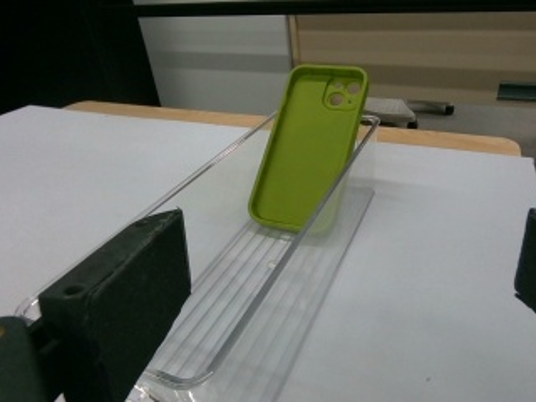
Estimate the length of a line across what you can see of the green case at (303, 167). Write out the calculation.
Real size ≈ 15.3 cm
Edges: (283, 228), (336, 67)
Apparent size = sqrt((336 - 283)^2 + (228 - 67)^2) = 169 px
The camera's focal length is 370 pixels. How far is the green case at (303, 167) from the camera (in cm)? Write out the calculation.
Depth = focal length * real size / apparent size = 370 * 15.3 / 169 = 33.5 cm
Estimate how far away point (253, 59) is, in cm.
155.2
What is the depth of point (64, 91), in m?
1.350
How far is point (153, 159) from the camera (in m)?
0.435
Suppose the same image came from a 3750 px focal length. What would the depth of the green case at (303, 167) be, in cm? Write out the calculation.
Depth = focal length * real size / apparent size = 3750 * 15.3 / 169 = 339.5 cm
